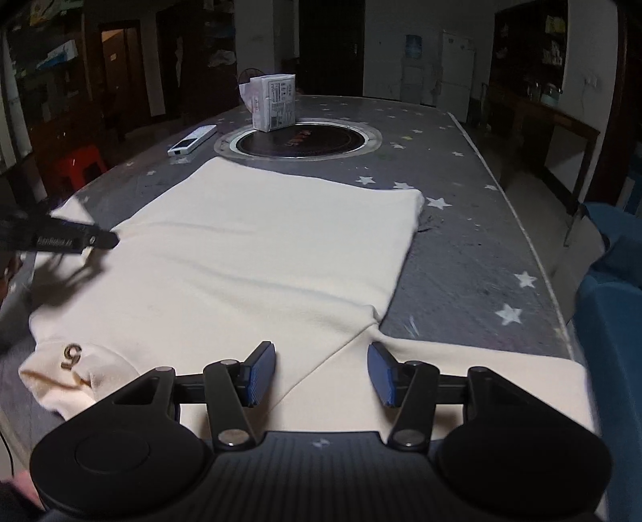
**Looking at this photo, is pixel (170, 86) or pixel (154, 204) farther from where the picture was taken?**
pixel (170, 86)

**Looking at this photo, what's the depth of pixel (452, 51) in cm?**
299.2 cm

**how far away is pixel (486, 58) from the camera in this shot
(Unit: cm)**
300.8 cm

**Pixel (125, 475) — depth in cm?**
3.7 cm

